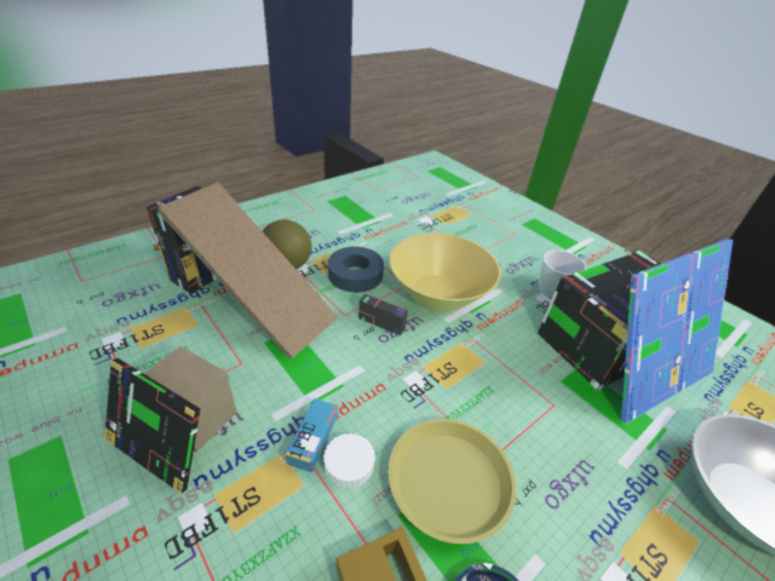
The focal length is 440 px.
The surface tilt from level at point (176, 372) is 0°.
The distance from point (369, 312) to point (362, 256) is 9.8 centimeters.
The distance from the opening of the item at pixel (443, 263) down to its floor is 4.2 centimeters.
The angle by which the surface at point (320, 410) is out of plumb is 90°.
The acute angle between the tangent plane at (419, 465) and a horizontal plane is 0°.
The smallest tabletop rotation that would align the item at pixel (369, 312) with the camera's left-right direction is 27°.
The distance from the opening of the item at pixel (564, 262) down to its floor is 3.9 centimeters.
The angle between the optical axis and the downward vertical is 50°.
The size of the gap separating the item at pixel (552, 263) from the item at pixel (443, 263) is 5.9 centimeters.
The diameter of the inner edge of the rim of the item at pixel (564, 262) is 4.6 centimeters.
